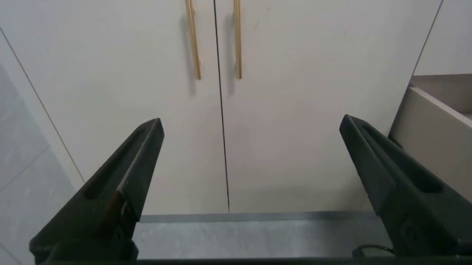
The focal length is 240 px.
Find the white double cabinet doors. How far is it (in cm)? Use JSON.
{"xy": [295, 110], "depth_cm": 51.2}
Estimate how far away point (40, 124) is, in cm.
53.0
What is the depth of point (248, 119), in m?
0.52
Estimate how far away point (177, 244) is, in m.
0.75
